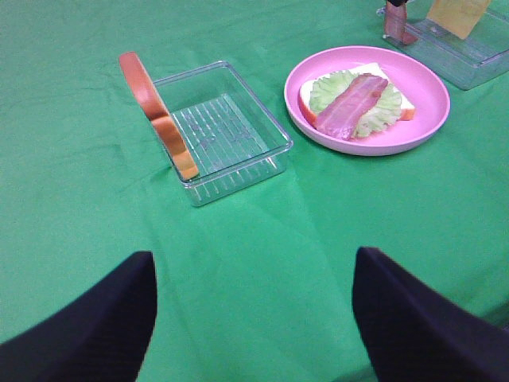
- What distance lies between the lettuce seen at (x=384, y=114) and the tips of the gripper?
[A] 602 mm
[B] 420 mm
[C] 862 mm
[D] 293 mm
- B
